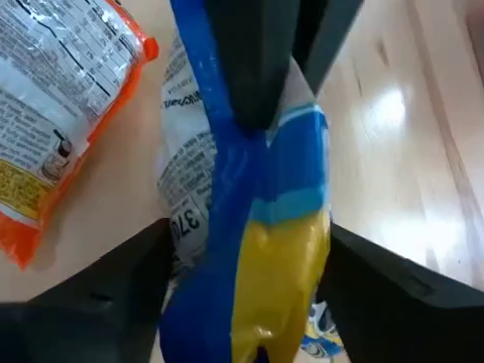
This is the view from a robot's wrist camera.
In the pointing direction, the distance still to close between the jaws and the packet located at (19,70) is 25 mm.
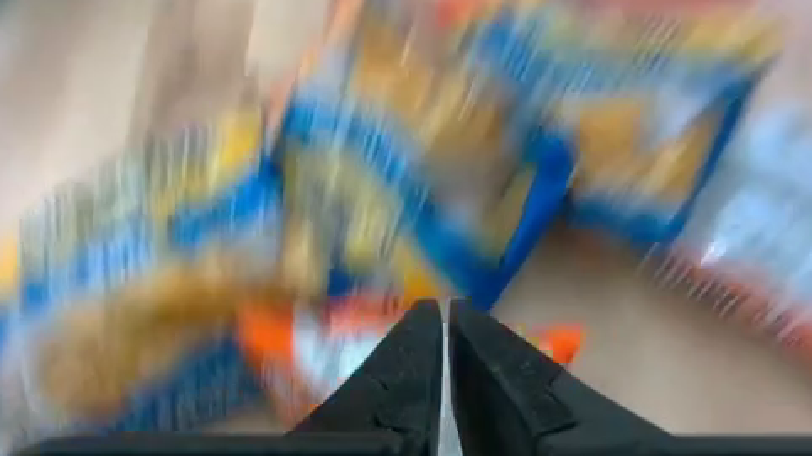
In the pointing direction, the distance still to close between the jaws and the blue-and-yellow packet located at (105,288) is 59 mm.
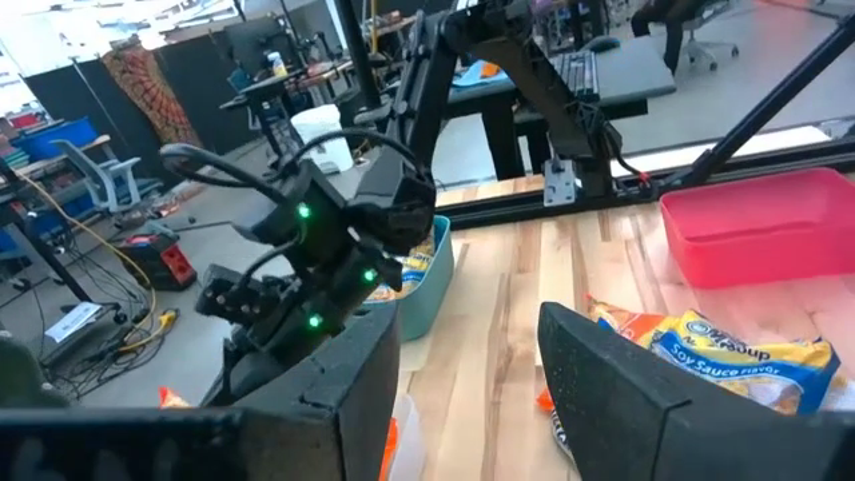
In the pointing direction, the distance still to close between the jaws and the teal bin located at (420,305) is 385 mm.
